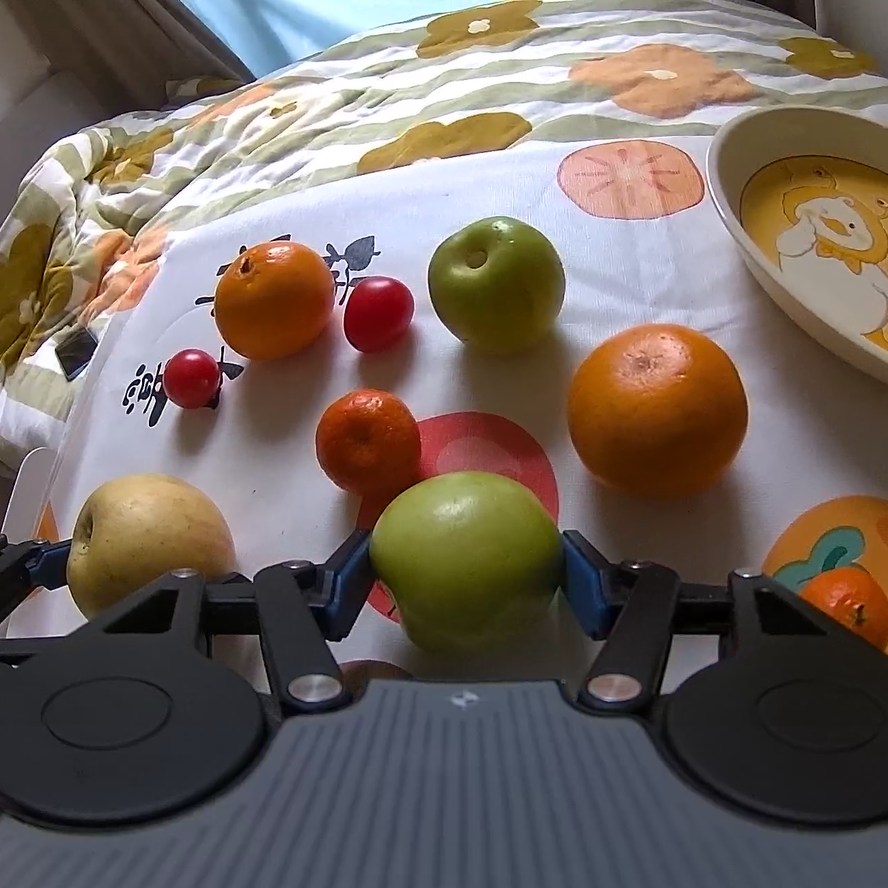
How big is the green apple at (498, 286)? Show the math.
True size ≈ 5.3 cm
Edges: (463, 227), (533, 344)
Apparent size = √((533 - 463)² + (344 - 227)²) = 136 px
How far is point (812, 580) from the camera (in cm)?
12.2
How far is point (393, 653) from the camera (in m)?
0.163
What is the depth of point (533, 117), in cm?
61.1
